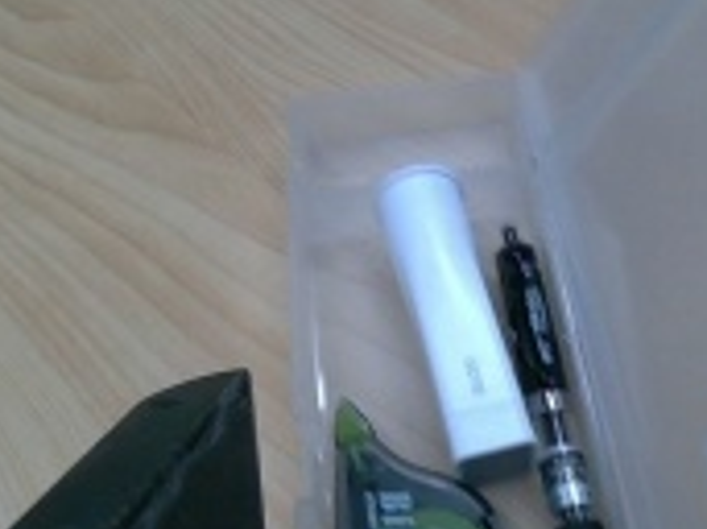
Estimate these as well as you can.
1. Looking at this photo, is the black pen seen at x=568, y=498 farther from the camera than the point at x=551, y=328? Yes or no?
No.
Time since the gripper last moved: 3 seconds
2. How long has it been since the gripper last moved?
It has been 3 seconds since the gripper last moved.
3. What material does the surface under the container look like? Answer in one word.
Wood
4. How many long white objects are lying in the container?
There is one long white object in the container.
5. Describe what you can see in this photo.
A clear plastic container holds a smooth white tube-like object, a slim black and silver pen-shaped object, and a partly visible item with green and dark areas. The container sits on a light surface with a wood grain. A dark gripper finger shows at the lower left, and the picture is slightly blurry.
